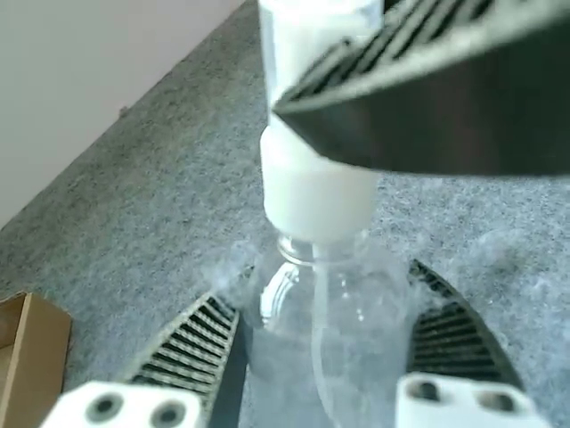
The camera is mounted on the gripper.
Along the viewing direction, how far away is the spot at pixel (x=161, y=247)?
About 0.314m.

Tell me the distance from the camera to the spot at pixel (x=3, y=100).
About 0.383m.

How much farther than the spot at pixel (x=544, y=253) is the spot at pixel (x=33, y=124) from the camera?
About 0.197m.

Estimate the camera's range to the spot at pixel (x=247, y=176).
About 0.328m.

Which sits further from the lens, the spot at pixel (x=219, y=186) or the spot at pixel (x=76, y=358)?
The spot at pixel (x=219, y=186).

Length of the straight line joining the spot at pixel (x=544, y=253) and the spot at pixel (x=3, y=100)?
About 0.457m.

